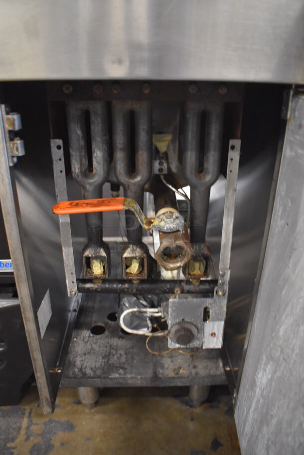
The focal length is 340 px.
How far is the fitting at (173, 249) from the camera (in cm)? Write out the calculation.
Endpoints: (185, 224), (166, 270)
Physical span ≈ 8.6 cm
Span in the image = √((185 − 166)² + (270 − 224)²) = 50 px
Distance from the camera = focal length × physical span / span in the image = 340 × 8.6 / 50 = 58.5 cm
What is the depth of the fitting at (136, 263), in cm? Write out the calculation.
Endpoints: (135, 244), (135, 279)
Physical span ≈ 6.7 cm
Span in the image = 279 − 244 = 35 px
Distance from the camera = focal length × physical span / span in the image = 340 × 6.7 / 35 = 65.1 cm
